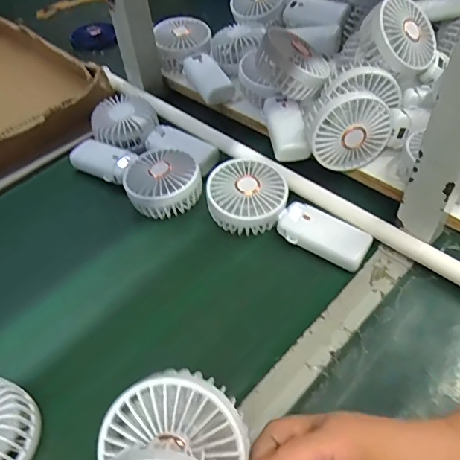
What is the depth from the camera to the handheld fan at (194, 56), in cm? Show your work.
Edge pixels: (172, 17), (210, 105)
Actual size parallel to the image plane ≈ 13.9 cm
Size in the image = √((210 - 172)² + (105 - 17)²) = 96 px
Focal length ≈ 440 px
Distance from the camera = focal length · actual size / size in the image = 440 · 13.9 / 96 = 63.7 cm
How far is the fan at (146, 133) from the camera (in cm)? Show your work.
Edge pixels: (92, 111), (219, 154)
Actual size parallel to the image plane ≈ 17.3 cm
Size in the image = √((219 - 92)² + (154 - 111)²) = 134 px
Distance from the camera = focal length · actual size / size in the image = 440 · 17.3 / 134 = 56.8 cm
